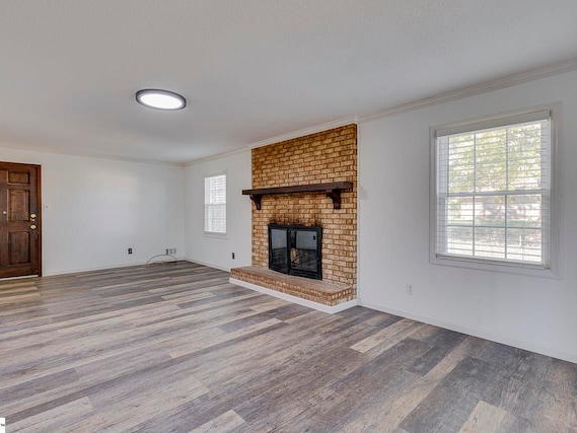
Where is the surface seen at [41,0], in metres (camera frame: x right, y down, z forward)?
(-1.40, -1.22, 1.72)

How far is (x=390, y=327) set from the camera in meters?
3.30

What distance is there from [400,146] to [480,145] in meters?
0.81

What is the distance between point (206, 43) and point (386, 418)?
2744mm

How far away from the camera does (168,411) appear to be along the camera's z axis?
1.89 m

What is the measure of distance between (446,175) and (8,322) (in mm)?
4970

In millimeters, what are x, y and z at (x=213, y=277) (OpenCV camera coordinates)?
(-1404, 1136, 5725)

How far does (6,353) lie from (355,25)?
12.4 ft

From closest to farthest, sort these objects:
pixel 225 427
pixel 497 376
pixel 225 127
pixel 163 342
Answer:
pixel 225 427, pixel 497 376, pixel 163 342, pixel 225 127

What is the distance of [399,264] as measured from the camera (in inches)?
144

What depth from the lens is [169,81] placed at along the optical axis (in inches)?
111

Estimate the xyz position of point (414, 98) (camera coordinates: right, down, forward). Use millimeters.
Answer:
(1341, -1257, 3317)

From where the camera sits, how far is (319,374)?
2335 millimetres

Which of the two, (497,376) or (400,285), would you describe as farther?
(400,285)

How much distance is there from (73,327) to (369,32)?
3.87 metres

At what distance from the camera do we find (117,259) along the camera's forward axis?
6.62 m

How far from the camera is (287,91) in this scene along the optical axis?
10.2ft

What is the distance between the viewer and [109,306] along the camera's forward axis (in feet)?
12.8

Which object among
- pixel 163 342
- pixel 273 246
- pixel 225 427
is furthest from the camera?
pixel 273 246

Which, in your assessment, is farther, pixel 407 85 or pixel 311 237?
pixel 311 237

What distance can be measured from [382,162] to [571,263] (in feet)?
6.48

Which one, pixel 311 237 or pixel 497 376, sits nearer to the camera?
pixel 497 376

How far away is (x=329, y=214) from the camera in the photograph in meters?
4.34
